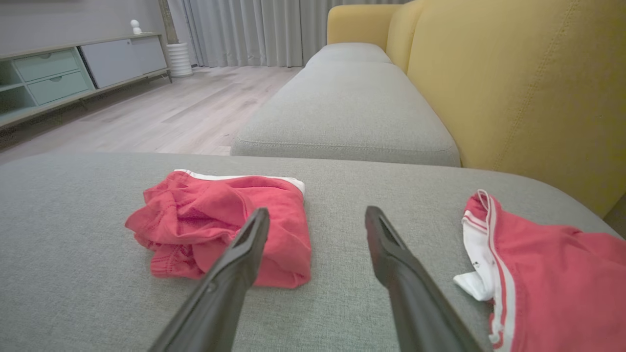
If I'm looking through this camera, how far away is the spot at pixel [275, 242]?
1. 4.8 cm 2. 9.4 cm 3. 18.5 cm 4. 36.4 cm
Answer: 3.
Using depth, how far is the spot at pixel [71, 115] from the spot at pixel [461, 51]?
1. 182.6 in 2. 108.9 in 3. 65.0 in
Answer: 2.
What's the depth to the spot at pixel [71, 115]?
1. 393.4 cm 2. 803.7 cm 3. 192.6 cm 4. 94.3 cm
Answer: 3.
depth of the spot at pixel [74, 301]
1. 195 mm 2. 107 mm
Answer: 1.
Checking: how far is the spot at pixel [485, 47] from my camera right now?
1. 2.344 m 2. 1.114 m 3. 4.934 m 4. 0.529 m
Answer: 4.
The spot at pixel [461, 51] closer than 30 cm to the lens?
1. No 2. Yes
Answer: 1.
